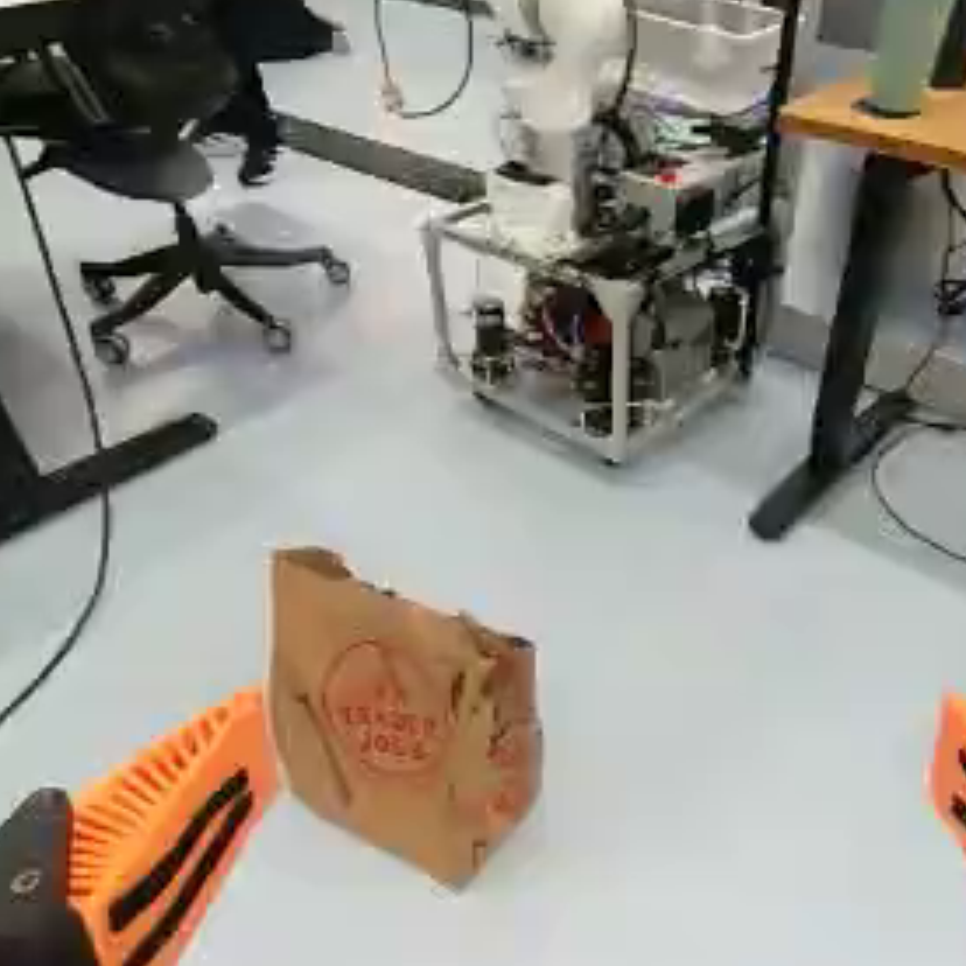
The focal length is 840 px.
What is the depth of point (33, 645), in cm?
131.7
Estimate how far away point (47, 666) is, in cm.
128.4
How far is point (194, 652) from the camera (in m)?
1.309
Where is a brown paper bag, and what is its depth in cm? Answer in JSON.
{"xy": [404, 715], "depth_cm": 99.9}
